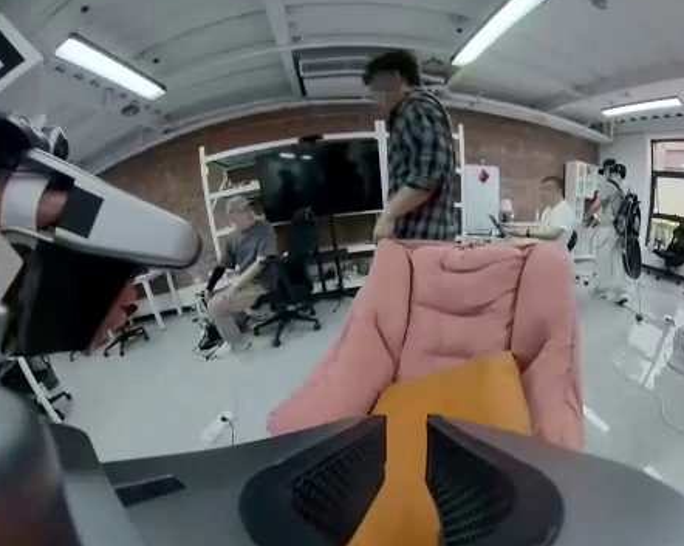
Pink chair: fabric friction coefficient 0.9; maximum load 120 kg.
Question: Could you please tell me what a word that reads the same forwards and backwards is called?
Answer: It is called a palindrome.

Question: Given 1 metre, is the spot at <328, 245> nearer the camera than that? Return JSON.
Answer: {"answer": false}

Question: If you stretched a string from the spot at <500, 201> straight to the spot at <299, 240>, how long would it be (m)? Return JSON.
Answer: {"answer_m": 2.79}

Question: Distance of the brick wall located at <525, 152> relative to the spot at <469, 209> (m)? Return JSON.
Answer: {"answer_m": 1.88}

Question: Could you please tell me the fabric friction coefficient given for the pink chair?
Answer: 0.9

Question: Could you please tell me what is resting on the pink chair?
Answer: An orange-yellow cushion.

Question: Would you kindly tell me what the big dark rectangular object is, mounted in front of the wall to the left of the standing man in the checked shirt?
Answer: It appears to be a large, switched-off display screen.

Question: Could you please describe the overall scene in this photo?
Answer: This is a wide-angle view of a bright indoor workspace with a brick wall, long ceiling lights and a pale, glossy floor. Several people are sitting or standing around the room, and a padded chair is in front of the camera. Dark gripper parts are visible along the bottom edge.

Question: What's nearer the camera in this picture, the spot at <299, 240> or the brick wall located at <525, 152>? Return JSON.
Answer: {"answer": "spot at <299, 240>"}

